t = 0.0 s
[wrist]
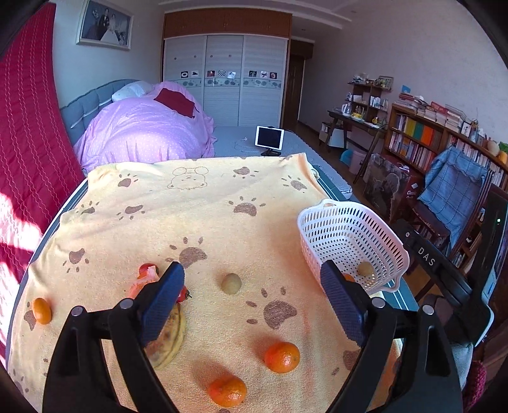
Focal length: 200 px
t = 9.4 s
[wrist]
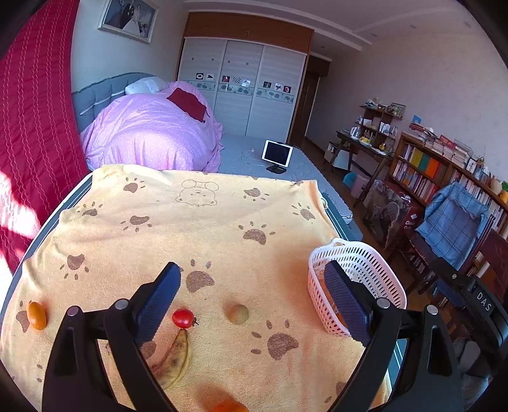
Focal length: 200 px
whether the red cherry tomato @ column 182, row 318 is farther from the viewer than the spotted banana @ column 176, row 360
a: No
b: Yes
b: Yes
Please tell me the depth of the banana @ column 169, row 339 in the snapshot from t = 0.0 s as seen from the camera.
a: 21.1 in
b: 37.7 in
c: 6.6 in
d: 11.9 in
c: 6.6 in
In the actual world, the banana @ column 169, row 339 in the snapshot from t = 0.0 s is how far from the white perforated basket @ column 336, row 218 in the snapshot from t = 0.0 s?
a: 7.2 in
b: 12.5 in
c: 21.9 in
b: 12.5 in
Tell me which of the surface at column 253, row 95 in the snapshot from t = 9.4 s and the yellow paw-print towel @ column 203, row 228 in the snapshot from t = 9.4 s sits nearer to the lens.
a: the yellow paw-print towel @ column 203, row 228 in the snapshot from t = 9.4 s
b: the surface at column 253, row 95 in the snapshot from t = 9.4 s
a: the yellow paw-print towel @ column 203, row 228 in the snapshot from t = 9.4 s
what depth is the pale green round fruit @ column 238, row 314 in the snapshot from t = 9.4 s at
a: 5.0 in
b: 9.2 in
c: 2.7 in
b: 9.2 in
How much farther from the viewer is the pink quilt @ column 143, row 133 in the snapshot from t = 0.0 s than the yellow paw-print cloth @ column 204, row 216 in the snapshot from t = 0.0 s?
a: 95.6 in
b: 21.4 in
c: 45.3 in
b: 21.4 in
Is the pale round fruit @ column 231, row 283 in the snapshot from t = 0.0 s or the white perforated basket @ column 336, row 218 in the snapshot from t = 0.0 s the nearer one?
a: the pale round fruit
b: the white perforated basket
a: the pale round fruit
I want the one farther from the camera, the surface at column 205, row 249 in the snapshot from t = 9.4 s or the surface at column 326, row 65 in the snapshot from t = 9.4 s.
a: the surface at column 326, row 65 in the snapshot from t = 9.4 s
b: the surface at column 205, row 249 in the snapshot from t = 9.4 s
a: the surface at column 326, row 65 in the snapshot from t = 9.4 s
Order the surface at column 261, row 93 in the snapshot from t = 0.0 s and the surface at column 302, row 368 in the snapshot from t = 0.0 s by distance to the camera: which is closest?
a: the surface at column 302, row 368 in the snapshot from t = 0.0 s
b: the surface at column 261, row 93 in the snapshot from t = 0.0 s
a: the surface at column 302, row 368 in the snapshot from t = 0.0 s
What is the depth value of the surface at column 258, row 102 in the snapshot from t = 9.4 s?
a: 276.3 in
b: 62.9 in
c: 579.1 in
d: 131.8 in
d: 131.8 in
